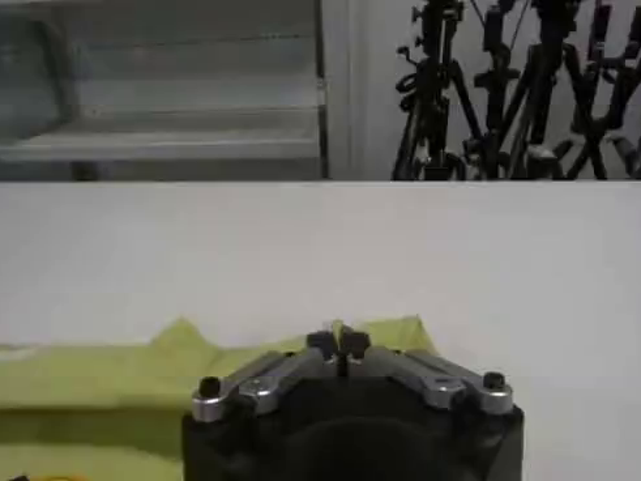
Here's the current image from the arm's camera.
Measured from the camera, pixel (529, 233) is 0.42 meters away.
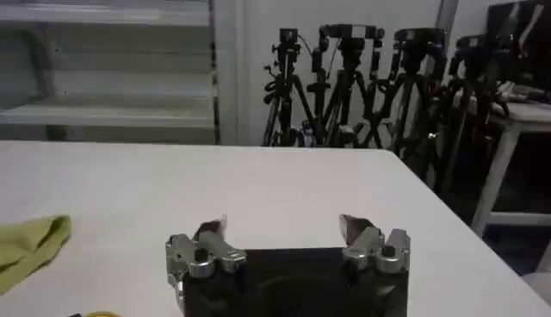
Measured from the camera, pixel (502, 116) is 1.05 meters away.
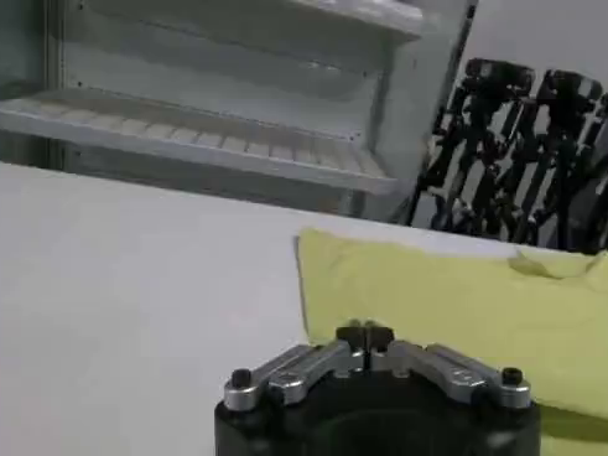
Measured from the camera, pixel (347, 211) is 1.34 meters away.
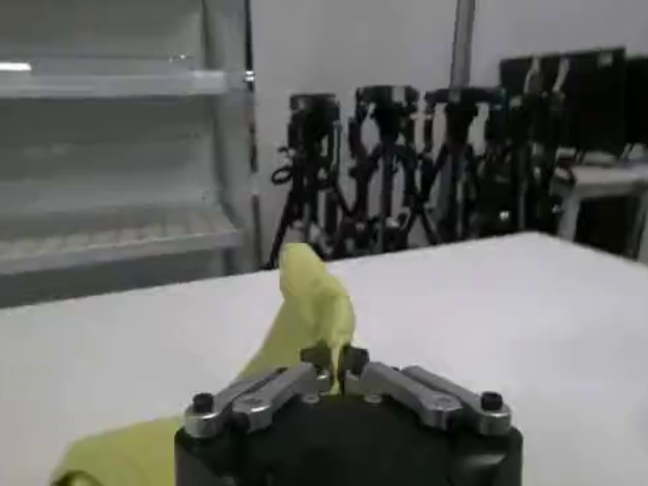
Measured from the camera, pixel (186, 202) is 1.35 meters away.
